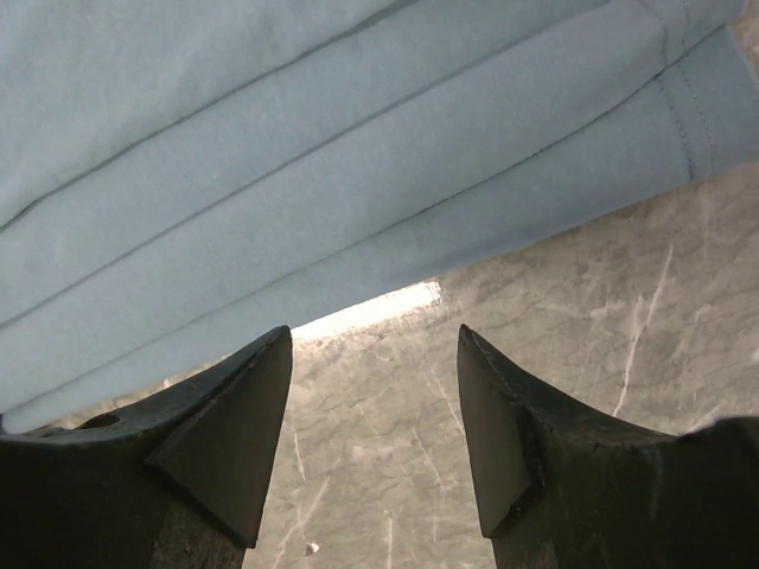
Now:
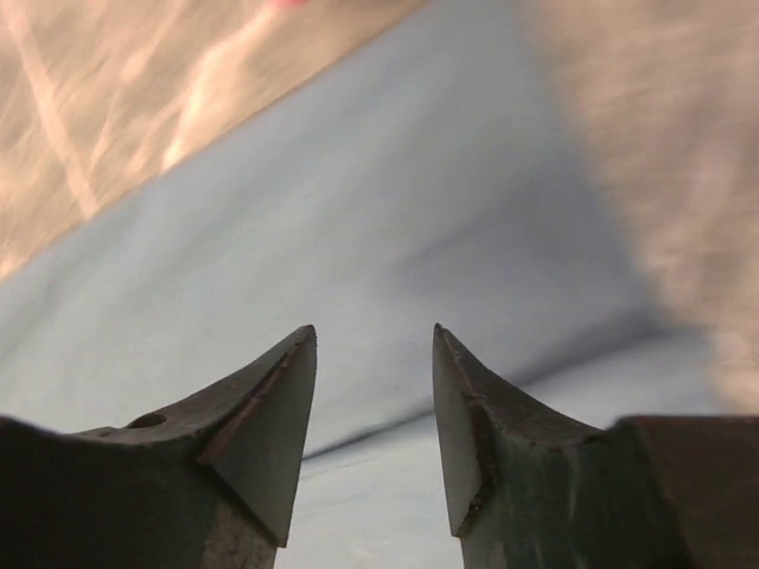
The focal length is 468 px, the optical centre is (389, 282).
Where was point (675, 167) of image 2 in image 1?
out of view
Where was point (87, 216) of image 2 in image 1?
out of view
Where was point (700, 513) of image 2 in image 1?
on the gripper
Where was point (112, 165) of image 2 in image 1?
out of view
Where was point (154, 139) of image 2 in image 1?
out of view
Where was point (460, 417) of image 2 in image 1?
on the gripper
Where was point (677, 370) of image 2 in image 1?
out of view
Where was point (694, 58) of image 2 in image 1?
out of view
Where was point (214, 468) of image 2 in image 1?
on the gripper
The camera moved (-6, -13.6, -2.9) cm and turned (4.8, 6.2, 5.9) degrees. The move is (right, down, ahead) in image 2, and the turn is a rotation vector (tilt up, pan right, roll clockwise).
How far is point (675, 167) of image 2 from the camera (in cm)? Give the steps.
Same point in image 1: out of view, so can't triangulate
Depth by eye ≈ 17.2 cm
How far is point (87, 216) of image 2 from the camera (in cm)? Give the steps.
Same point in image 1: out of view, so can't triangulate
Depth by eye ≈ 20.0 cm
